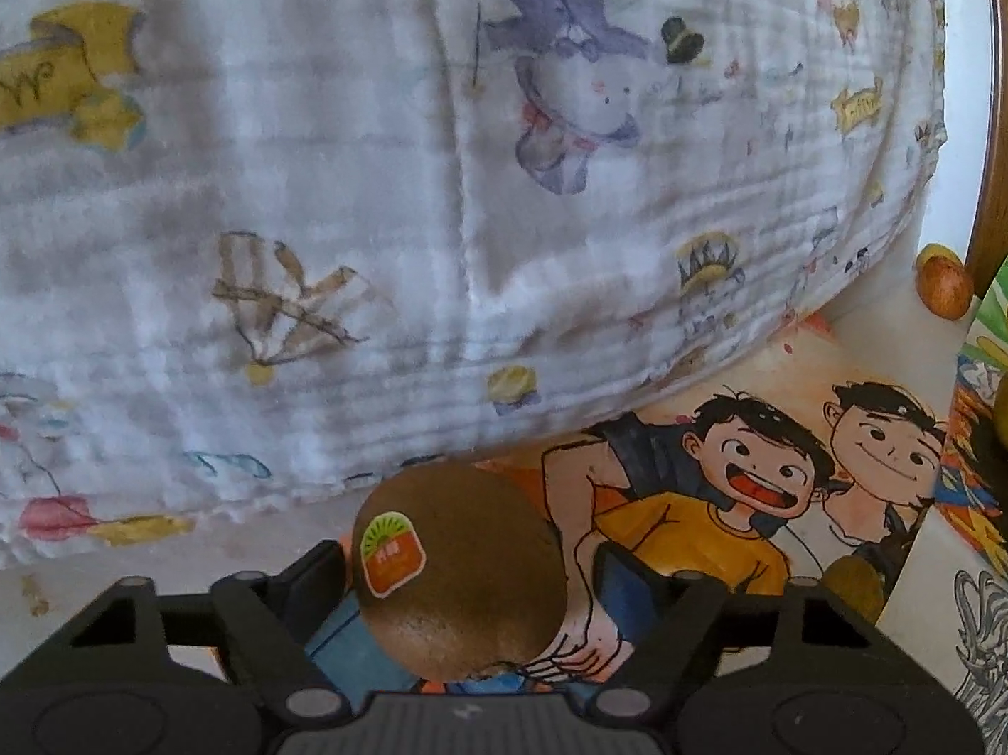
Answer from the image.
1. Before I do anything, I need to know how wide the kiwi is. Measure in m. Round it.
around 0.05 m
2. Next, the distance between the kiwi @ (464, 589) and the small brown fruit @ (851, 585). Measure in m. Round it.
around 0.13 m
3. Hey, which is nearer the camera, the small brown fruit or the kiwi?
the kiwi
